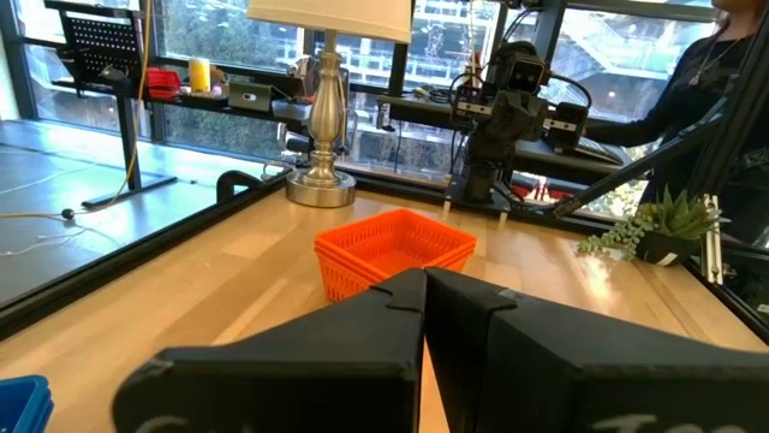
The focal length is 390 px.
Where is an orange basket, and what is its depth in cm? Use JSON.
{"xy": [397, 241], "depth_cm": 51.1}
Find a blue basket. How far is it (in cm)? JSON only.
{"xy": [25, 392], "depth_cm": 20.2}
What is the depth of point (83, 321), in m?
0.334
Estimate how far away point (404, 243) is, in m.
0.512
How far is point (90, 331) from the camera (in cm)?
32.5
